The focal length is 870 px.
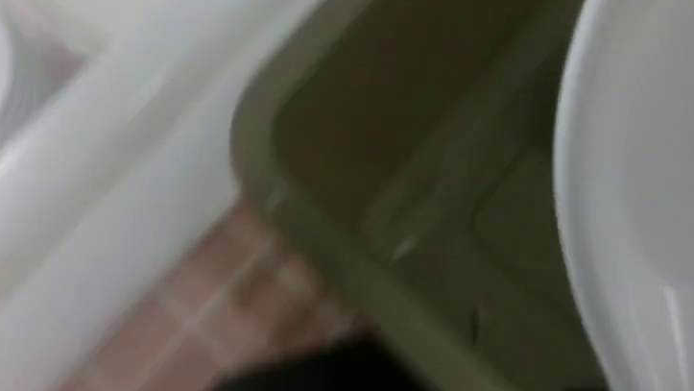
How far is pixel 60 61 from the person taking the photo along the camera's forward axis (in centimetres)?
35.7

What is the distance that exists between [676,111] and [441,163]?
0.790 feet

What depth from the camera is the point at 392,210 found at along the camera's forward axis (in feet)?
1.149

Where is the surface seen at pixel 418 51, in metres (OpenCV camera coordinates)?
(0.026, -0.054, 0.326)

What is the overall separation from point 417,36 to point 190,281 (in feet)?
0.425

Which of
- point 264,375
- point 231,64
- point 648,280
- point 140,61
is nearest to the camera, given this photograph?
point 648,280

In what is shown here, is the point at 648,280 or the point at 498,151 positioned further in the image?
the point at 498,151

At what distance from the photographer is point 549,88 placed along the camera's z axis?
362 millimetres

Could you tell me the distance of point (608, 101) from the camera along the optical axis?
0.373 feet

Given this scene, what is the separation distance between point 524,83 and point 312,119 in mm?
111

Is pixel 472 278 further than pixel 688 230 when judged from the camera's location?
Yes

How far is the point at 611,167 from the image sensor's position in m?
0.114

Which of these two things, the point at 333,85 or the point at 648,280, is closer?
the point at 648,280

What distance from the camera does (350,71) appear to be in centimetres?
30.1

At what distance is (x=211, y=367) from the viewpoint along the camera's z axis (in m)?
0.333

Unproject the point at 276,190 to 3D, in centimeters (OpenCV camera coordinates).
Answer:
(-2.2, -0.1, 27.1)

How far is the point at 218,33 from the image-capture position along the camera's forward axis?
0.250 m

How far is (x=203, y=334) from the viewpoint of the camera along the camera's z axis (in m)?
0.338

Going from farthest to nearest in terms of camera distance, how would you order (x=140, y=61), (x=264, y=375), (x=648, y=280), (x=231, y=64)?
1. (x=264, y=375)
2. (x=231, y=64)
3. (x=140, y=61)
4. (x=648, y=280)

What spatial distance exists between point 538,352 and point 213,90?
15.2 centimetres

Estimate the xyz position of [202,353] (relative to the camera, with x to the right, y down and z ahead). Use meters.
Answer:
(-0.056, 0.061, 0.335)

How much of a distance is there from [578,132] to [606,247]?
0.016 meters

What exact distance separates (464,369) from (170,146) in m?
0.117
